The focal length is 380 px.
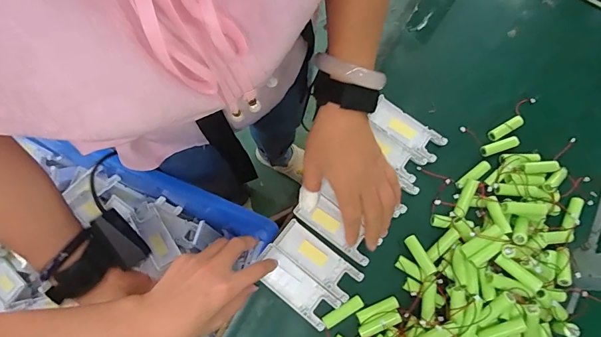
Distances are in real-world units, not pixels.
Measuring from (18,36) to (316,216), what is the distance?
0.34 meters

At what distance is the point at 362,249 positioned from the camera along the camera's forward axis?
0.45m

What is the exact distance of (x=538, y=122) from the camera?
0.54 metres

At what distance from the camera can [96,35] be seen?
0.21 m

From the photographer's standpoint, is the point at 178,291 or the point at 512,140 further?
the point at 512,140

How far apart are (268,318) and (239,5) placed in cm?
33.4

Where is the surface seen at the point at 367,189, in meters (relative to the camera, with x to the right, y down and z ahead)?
(0.067, 0.021, 0.381)

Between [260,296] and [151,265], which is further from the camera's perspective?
[151,265]

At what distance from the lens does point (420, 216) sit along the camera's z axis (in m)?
0.47

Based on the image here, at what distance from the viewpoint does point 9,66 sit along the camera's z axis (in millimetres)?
190

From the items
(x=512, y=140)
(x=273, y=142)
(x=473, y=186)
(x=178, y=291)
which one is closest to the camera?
(x=178, y=291)

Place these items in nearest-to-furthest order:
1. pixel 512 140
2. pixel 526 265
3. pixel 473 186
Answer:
pixel 526 265 < pixel 473 186 < pixel 512 140

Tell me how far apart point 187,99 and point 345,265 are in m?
0.28

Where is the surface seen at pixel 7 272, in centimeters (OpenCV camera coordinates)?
(-43.2, 15.5, 56.5)

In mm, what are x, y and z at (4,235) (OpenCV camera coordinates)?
(-272, 62, 352)

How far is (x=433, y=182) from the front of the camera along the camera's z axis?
484 mm

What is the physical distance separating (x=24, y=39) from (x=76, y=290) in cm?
31.7

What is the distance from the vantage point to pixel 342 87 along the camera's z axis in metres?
0.35

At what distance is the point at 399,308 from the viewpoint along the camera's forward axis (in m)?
0.43

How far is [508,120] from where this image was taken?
0.52 meters

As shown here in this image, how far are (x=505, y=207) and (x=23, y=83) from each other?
469mm

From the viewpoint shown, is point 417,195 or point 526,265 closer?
point 526,265

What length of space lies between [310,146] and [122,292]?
0.27 metres
